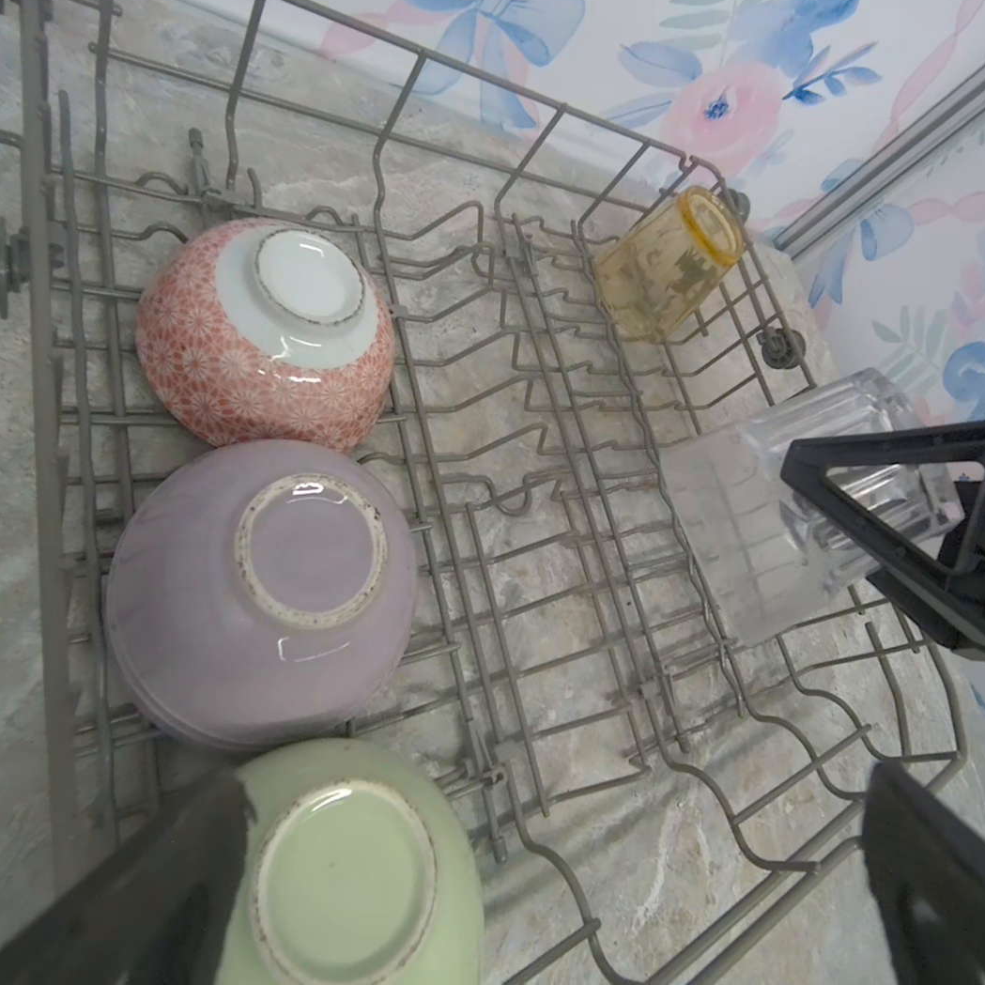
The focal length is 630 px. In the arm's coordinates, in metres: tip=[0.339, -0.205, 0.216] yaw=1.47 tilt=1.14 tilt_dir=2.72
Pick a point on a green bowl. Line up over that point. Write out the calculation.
Green bowl: at (351, 873)
Going straight down, the gripper lands at: (304, 838)
Gap right in the picture ≈ 0.014 m
Gap up in the picture ≈ -0.008 m
Picture right, in the arm's axes = (cos(yaw), sin(yaw)) = (cos(1.47), sin(1.47)) = (0.101, 0.995)
Picture up, in the arm's axes = (-sin(yaw), cos(yaw)) = (-0.995, 0.101)
Move = gap right · picture right + gap up · picture up = 0.014 · (0.101, 0.995) + (-0.008) · (-0.995, 0.101) = (0.009, 0.013) m
Target = tip + move = (0.339, -0.205) + (0.009, 0.013) = (0.348, -0.192) m
Distance to move = √(0.009² + 0.013²) = 0.016 m
Lined up already (within 0.02 m)? 0.016 < 0.02, so yes
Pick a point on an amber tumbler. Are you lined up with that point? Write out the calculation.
Amber tumbler: at (669, 263)
Going straight down, the gripper lands at: (304, 838)
Gap right in the picture ≈ 0.196 m
Gap up in the picture ≈ 0.339 m
Picture right, in the arm's axes = (cos(yaw), sin(yaw)) = (cos(1.47), sin(1.47)) = (0.101, 0.995)
Picture up, in the arm's axes = (-sin(yaw), cos(yaw)) = (-0.995, 0.101)
Move = gap right · picture right + gap up · picture up = 0.196 · (0.101, 0.995) + 0.339 · (-0.995, 0.101) = (-0.318, 0.229) m
Target = tip + move = (0.339, -0.205) + (-0.318, 0.229) = (0.021, 0.024) m
Distance to move = √((-0.318)² + 0.229²) = 0.392 m
Lined up (within 0.02 m)? 0.392 ≥ 0.02, so no
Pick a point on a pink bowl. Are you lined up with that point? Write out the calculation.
Pink bowl: at (262, 335)
Going straight down, the gripper lands at: (304, 838)
Gap right in the picture ≈ -0.044 m
Gap up in the picture ≈ 0.166 m
Picture right, in the arm's axes = (cos(yaw), sin(yaw)) = (cos(1.47), sin(1.47)) = (0.101, 0.995)
Picture up, in the arm's axes = (-sin(yaw), cos(yaw)) = (-0.995, 0.101)
Move = gap right · picture right + gap up · picture up = -0.044 · (0.101, 0.995) + 0.166 · (-0.995, 0.101) = (-0.170, -0.027) m
Target = tip + move = (0.339, -0.205) + (-0.170, -0.027) = (0.169, -0.232) m
Distance to move = √((-0.170)² + (-0.027)²) = 0.172 m
Lined up (within 0.02 m)? 0.172 ≥ 0.02, so no
